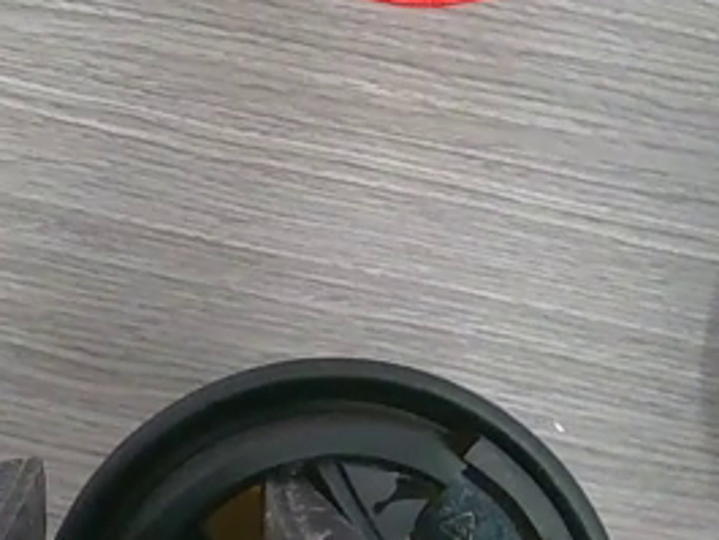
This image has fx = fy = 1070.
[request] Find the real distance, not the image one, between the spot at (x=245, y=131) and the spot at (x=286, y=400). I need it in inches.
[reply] Roughly 5.6 inches.
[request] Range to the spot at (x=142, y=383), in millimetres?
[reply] Maybe 264 millimetres.
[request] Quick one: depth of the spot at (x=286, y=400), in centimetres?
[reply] 15.7 centimetres.
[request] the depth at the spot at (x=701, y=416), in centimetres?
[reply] It's roughly 29.1 centimetres from the lens.
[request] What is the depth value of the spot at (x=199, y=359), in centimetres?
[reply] Looks like 26.8 centimetres.
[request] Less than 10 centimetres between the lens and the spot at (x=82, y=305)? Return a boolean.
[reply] False
